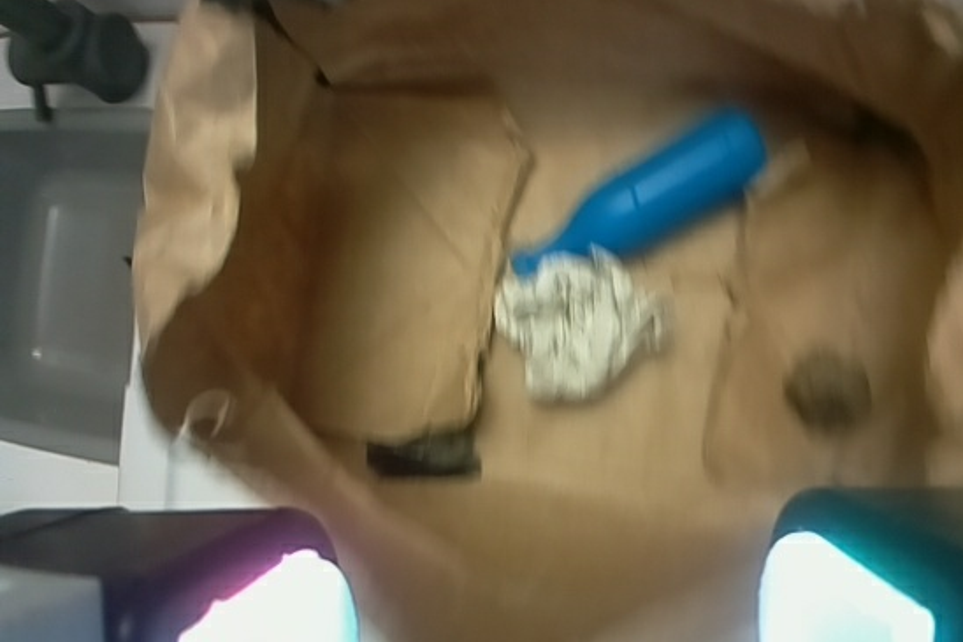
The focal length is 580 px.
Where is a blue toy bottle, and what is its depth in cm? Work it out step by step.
Pixel: (700, 173)
Edge pixels: (618, 172), (661, 239)
Apparent size = sqrt((661 - 618)**2 + (239 - 172)**2) = 80 px
True size ~ 3.2 cm
Depth = focal length * true size / apparent size = 580 * 3.2 / 80 = 23.2 cm
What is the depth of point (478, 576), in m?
0.193
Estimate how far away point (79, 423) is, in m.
0.353
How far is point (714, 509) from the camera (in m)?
0.247
